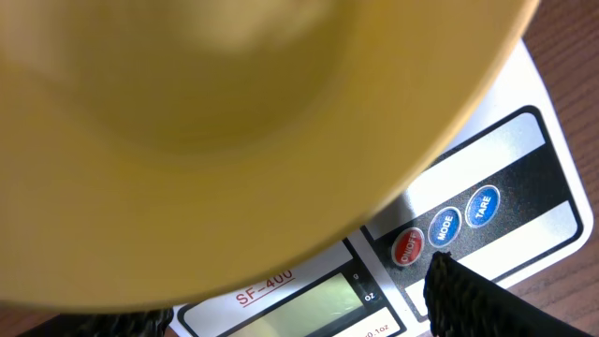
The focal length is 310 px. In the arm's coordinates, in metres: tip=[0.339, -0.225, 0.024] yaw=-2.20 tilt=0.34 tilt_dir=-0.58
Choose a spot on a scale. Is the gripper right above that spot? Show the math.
Scale: pixel (493, 207)
Where the gripper would land: (299, 261)
Offset right in the image ≈ 0.066 m
Offset up in the image ≈ 0.020 m
Image right, in the arm's axes = (cos(yaw), sin(yaw)) = (cos(-2.20), sin(-2.20)) = (-0.589, -0.808)
Image up, in the arm's axes = (-sin(yaw), cos(yaw)) = (0.808, -0.589)
Move = offset right * image right + offset up * image up = 0.066 * (-0.589, -0.808) + 0.020 * (0.808, -0.589) = (-0.023, -0.065) m
Target = tip + move = (0.339, -0.225) + (-0.023, -0.065) = (0.316, -0.290) m
Length of the move = sqrt((-0.023)^2 + (-0.065)^2) = 0.069 m
Lined up (within 0.02 m)? 0.069 >= 0.02, so no
